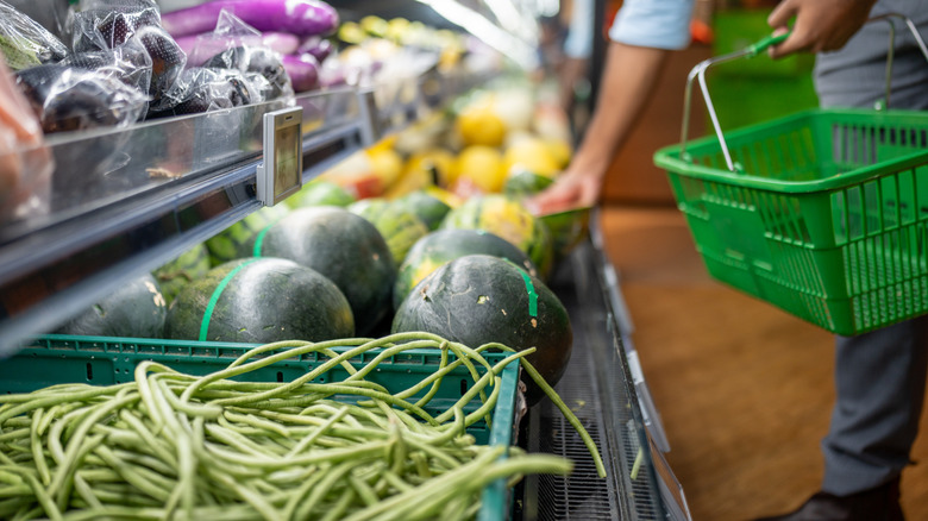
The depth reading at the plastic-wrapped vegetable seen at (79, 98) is 87 cm.
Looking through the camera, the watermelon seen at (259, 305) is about 115 cm away.
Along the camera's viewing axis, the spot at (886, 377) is 156 cm out.
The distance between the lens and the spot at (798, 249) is 131 cm.
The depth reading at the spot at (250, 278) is 117 cm.
